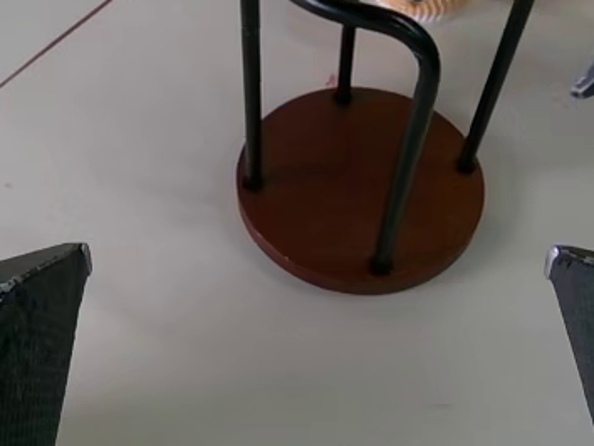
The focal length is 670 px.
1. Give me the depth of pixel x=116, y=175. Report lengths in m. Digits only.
0.277
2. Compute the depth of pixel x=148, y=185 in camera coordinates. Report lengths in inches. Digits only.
10.8
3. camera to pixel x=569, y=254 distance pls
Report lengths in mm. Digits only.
99
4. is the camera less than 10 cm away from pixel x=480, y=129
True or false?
False.
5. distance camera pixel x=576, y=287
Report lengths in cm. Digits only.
9.7
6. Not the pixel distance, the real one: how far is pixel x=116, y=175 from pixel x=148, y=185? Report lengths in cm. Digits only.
1.5
